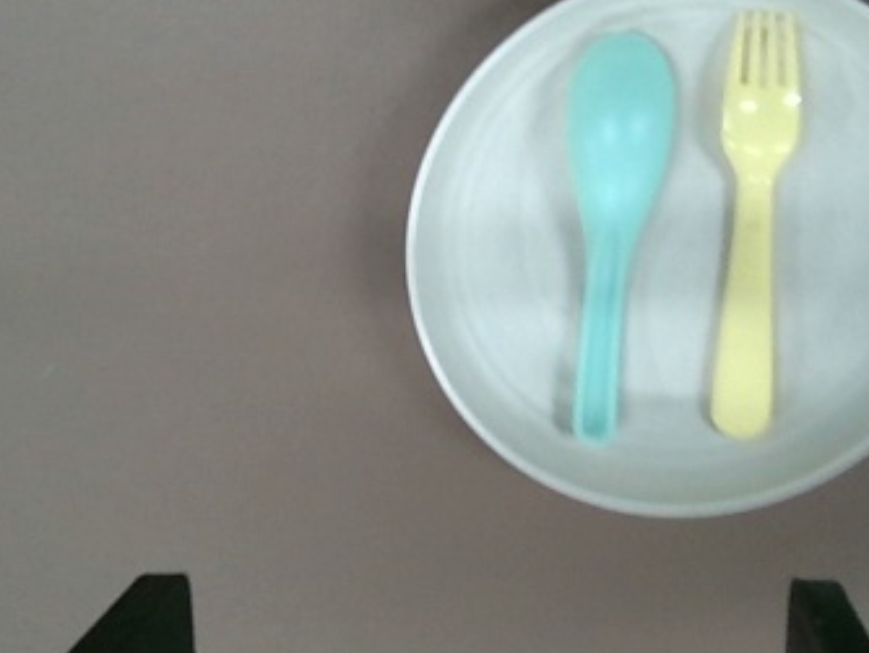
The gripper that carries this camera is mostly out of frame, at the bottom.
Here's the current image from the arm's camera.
how far forward along the approach axis is the teal spoon relative to the finger tips
[centimeters] Tell me briefly.
17.3 centimeters.
For the fingertips to meet the fork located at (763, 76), what sideways, vertical and forward/back shift is required (centimeters)? Answer in a sentence.
The fingertips need to go 8.0 centimeters right, 10.9 centimeters up and 18.2 centimeters forward.
Check whether the teal spoon lies right of the TCP. True or false?
true
I want to point straight at the teal spoon. In my camera view, up or down? Tell me briefly.
Up, toward the teal spoon.
